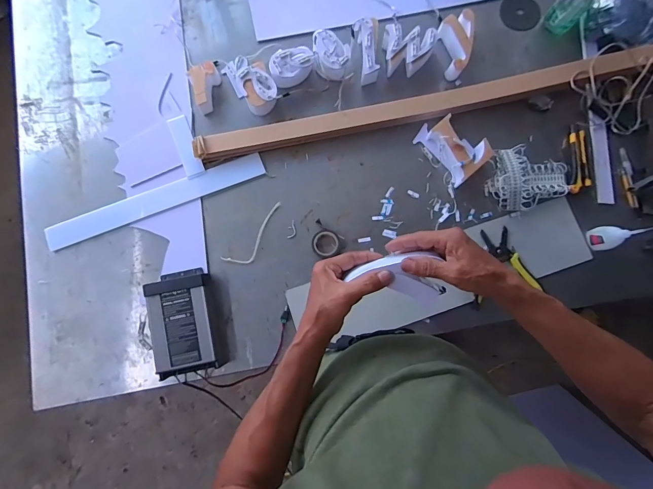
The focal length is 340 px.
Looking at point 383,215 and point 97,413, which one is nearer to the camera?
point 383,215

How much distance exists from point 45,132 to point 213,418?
3.774 feet

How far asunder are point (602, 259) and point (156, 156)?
3.081 ft

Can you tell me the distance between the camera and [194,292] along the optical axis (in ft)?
2.079

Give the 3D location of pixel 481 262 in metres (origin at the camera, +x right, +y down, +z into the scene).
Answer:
(0.185, 0.022, 0.412)

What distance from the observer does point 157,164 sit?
72.1 cm

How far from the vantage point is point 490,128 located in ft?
2.392

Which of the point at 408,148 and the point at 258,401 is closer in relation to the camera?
the point at 258,401

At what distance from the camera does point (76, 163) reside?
2.364ft

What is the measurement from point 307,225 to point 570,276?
1.844ft

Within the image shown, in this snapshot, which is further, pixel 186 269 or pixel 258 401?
pixel 186 269

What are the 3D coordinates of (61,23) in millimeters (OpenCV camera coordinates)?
(-590, -492, 766)

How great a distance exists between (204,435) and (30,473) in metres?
0.654

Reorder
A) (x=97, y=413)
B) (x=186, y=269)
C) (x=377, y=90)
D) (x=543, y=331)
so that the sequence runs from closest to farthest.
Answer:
(x=543, y=331)
(x=186, y=269)
(x=377, y=90)
(x=97, y=413)

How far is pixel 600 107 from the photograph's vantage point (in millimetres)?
732

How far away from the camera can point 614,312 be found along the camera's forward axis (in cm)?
137.1

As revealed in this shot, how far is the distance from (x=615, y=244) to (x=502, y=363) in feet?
2.929

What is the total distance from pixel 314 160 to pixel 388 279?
0.383 metres

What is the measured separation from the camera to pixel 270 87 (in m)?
0.712

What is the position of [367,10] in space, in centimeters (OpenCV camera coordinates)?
(9.2, -52.7, 77.6)

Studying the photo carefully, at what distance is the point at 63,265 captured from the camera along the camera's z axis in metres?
0.686

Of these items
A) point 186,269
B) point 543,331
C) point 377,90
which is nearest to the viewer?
point 543,331

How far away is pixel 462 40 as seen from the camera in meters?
0.721
